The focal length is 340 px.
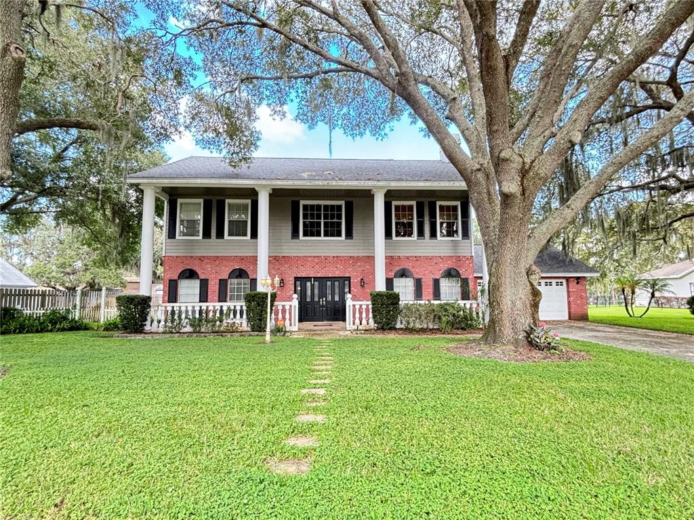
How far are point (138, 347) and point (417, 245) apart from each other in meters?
9.16

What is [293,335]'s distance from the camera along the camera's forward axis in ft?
30.9

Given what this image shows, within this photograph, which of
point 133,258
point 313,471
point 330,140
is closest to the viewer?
point 313,471

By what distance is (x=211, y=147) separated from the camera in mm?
11102

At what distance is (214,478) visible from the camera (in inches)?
80.7

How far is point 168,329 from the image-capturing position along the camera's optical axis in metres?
9.81

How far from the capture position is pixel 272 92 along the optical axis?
1070cm

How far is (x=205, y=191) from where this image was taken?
39.8 ft

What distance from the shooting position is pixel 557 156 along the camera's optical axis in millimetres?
6156

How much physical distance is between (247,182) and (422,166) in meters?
7.15

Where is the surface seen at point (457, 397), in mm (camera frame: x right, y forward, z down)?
(1163, 3627, 1449)

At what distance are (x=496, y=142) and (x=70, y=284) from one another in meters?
31.1

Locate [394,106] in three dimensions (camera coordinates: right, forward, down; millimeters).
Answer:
(1332, 9719, -4342)

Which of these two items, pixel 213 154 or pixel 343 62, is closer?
pixel 343 62

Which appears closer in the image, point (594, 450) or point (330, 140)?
point (594, 450)

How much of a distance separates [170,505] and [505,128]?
6.81 meters

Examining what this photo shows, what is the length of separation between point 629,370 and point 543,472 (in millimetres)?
4029

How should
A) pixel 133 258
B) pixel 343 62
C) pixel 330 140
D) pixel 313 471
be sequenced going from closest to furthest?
pixel 313 471, pixel 343 62, pixel 330 140, pixel 133 258

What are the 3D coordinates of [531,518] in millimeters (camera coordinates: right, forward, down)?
(934, 1737, 1311)

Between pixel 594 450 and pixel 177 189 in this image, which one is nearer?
pixel 594 450

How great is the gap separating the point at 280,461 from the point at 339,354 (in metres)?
4.06

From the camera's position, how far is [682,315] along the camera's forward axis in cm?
1905

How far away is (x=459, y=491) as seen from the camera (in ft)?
6.34
